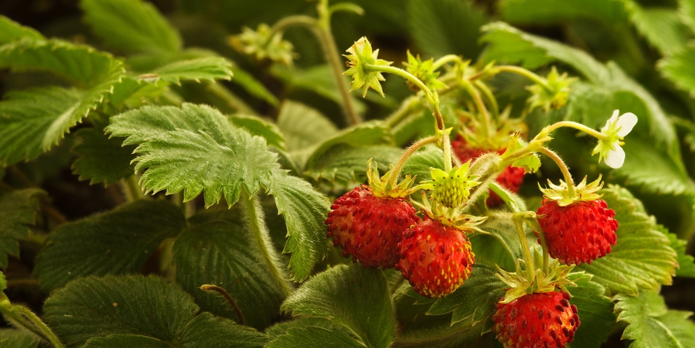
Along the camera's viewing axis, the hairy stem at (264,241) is 16 centimetres out.
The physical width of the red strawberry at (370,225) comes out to 1 centimetre.
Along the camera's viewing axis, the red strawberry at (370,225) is 14 centimetres out.
